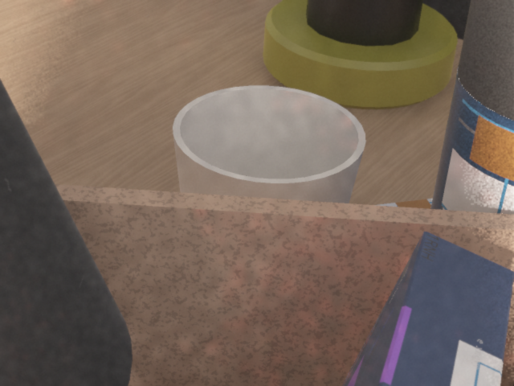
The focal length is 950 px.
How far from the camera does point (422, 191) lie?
0.562 meters

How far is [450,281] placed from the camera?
27.5 centimetres

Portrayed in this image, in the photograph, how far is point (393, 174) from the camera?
0.577m

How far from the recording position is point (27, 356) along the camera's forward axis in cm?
22.9

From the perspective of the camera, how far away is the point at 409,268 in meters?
0.288

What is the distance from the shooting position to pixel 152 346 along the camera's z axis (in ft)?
1.183

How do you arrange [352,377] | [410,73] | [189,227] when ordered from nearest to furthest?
[352,377] → [189,227] → [410,73]

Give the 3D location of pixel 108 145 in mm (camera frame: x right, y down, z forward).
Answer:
(-91, -29, 585)

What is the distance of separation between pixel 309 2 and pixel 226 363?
14.08 inches

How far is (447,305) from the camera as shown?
265 millimetres

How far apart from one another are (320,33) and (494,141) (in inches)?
13.13

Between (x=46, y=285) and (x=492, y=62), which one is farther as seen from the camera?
(x=492, y=62)

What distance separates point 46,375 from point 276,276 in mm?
121

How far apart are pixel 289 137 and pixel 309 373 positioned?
0.392 ft

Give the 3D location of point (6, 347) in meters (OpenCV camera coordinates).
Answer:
(-0.059, 0.036, 0.223)

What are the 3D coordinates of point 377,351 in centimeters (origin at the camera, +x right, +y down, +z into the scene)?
(3.4, 4.4, 26.9)

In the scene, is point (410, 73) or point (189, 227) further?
point (410, 73)

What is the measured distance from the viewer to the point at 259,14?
0.765m

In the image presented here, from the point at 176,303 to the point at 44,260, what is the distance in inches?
4.88

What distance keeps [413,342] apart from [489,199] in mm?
114

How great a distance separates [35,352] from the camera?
230 millimetres

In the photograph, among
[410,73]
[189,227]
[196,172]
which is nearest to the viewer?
[189,227]
